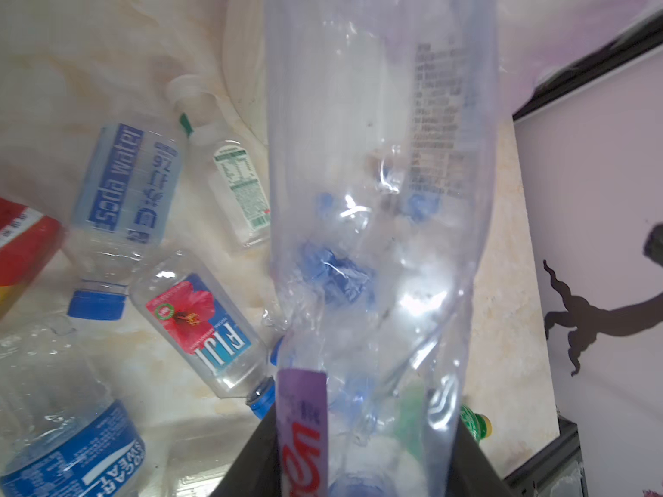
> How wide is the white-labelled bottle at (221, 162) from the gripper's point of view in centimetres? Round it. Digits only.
5
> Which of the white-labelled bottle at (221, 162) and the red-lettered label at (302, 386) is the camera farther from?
white-labelled bottle
